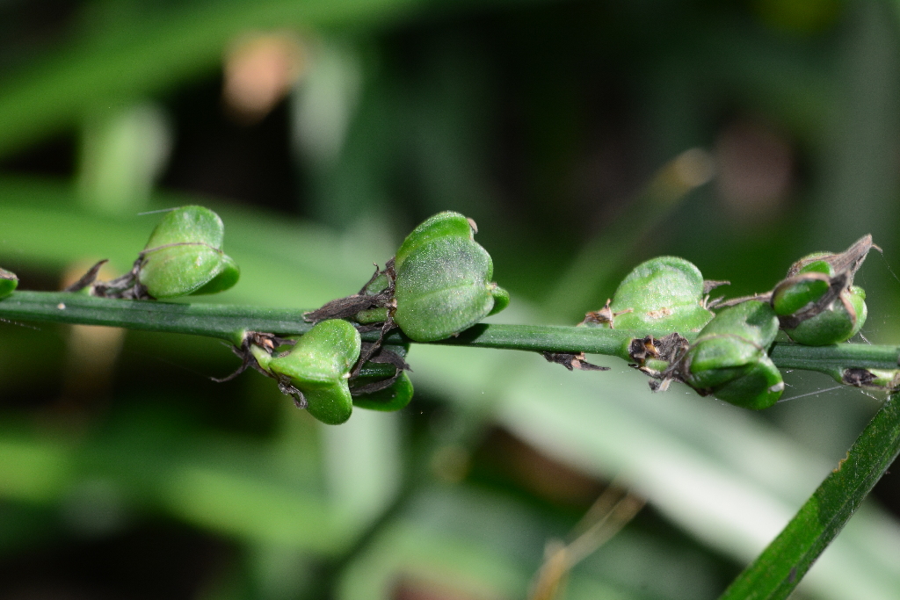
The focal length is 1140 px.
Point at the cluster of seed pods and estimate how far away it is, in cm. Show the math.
Location: (732, 322)
Opposite edges: (586, 325), (864, 306)
Apparent size = sqrt((864 - 586)^2 + (325 - 306)^2) = 279 px
Real size ≈ 1.8 cm
Distance = focal length * real size / apparent size = 1140 * 1.8 / 279 = 7.4 cm
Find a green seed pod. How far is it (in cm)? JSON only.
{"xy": [657, 300], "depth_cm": 7.8}
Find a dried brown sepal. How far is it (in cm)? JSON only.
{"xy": [358, 299], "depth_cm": 7.8}
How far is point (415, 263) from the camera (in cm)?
7.7
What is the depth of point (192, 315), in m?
0.080
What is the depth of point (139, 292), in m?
0.082
